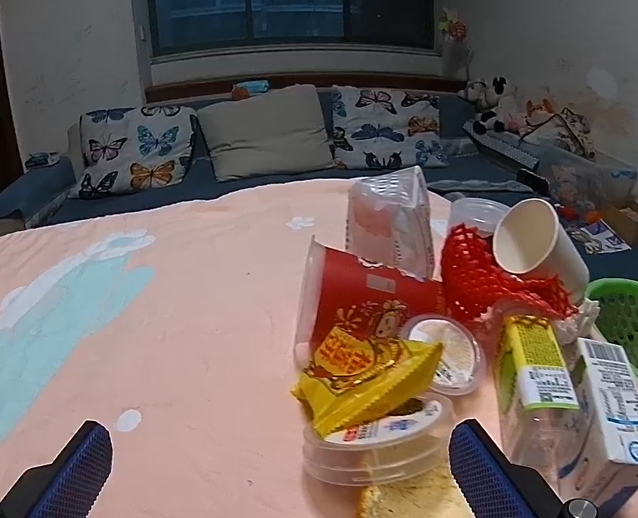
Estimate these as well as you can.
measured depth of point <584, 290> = 1.0 ft
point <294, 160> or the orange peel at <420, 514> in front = The orange peel at <420, 514>
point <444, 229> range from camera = 1.8 ft
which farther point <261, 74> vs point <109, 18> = Point <261, 74>
